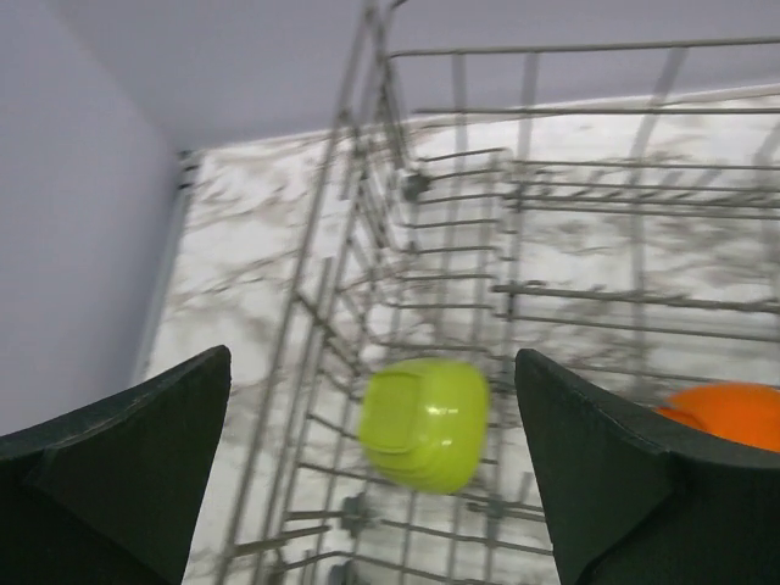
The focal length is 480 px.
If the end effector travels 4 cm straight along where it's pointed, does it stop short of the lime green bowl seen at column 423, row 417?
yes
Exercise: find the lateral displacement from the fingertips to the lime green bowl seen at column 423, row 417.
right: 2.7 cm
